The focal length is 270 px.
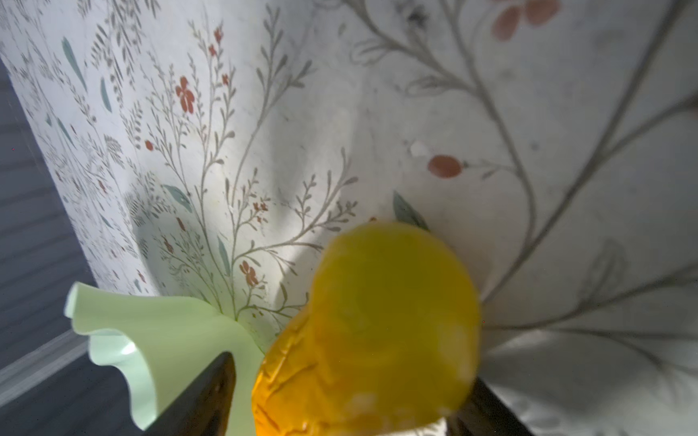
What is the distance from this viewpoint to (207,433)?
7.5 cm

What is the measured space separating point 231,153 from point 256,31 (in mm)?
49

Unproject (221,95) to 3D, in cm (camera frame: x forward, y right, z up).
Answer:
(10.6, -5.1, 4.6)

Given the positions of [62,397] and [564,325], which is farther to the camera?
[62,397]

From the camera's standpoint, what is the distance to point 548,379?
0.255 feet

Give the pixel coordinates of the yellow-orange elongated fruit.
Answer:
(376, 333)

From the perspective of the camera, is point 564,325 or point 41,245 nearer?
point 564,325

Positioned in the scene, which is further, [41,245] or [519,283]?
[41,245]

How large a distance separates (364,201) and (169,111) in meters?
0.114

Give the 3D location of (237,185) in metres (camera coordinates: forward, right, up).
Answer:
(0.125, -0.052, 0.014)

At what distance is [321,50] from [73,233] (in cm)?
68.8

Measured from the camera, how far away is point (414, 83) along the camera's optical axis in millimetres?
65

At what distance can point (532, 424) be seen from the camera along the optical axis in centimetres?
8.7

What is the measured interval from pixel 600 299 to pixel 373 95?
0.227 feet

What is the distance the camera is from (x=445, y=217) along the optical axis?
0.246 feet

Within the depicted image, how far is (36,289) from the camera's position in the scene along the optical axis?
520 millimetres

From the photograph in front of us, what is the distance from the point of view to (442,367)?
64 mm

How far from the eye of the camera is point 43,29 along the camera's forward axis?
182mm
